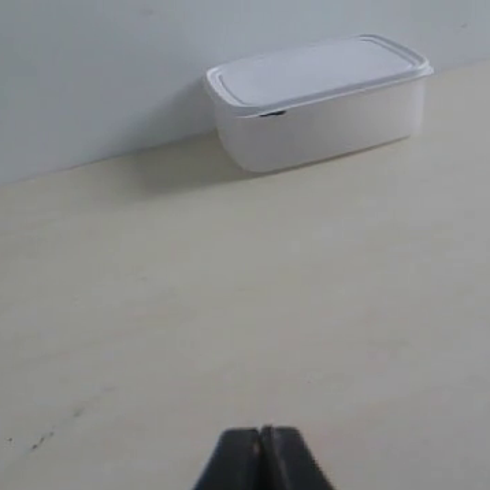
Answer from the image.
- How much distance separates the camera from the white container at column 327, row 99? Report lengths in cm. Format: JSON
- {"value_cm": 56.3}
